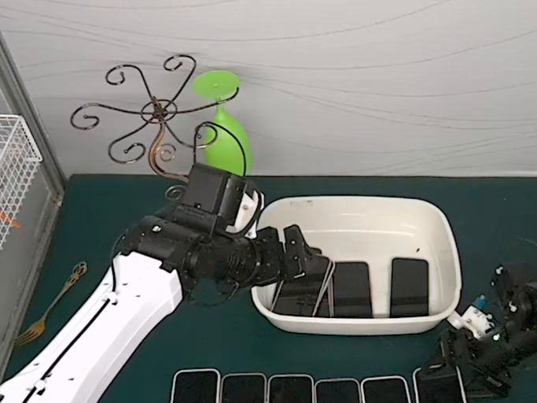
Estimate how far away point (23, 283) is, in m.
1.134
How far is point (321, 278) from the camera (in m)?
1.024
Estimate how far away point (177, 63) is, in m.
0.953
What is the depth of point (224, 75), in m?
0.928
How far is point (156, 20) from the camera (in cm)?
98.7
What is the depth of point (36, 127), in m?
1.120
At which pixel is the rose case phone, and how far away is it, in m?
(243, 400), 0.920 m
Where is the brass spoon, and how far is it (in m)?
(28, 334), 1.001 m
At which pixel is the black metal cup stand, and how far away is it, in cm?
(124, 149), 82.7 cm
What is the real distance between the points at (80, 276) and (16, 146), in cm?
37.7
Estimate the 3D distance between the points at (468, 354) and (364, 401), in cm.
18.6
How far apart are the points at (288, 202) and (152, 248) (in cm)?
56.3
